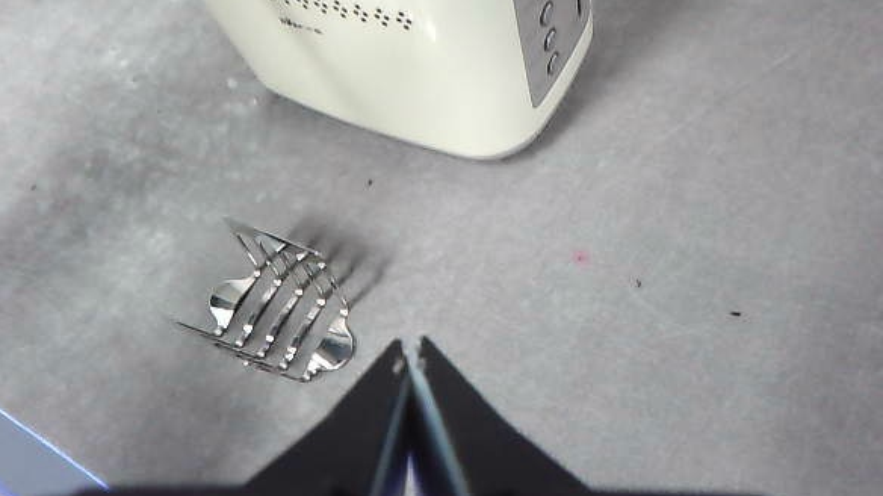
Prompt: alignment move for the toaster seen at [421, 15]?
Response: 0.2 inches right; 1.8 inches up

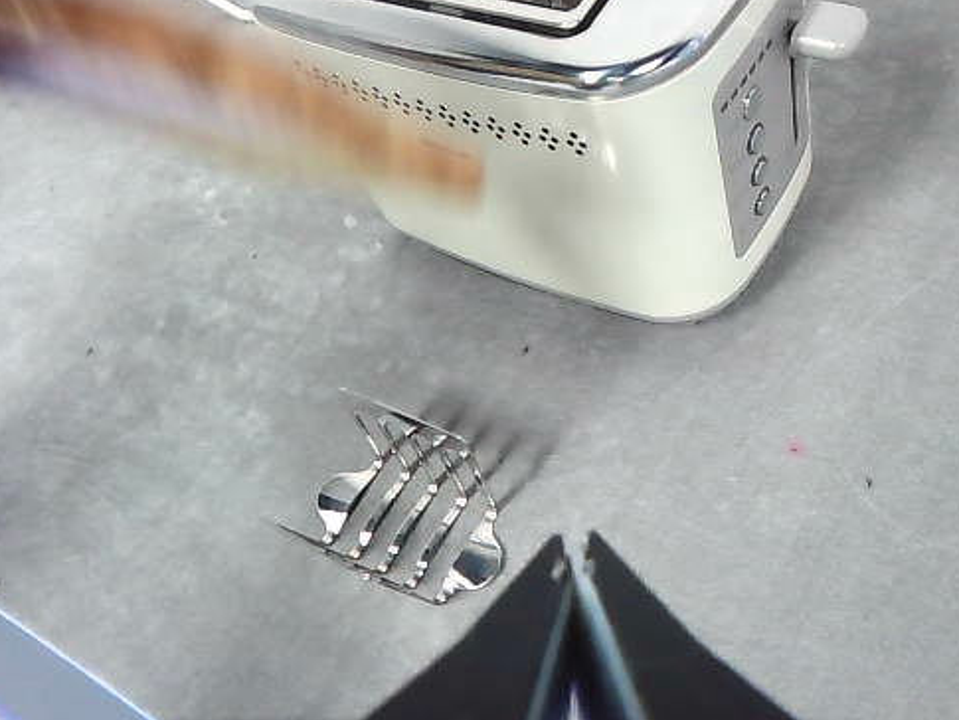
Prompt: alignment move for the toaster seen at [613, 56]?
Response: 0.5 inches right; 2.6 inches up

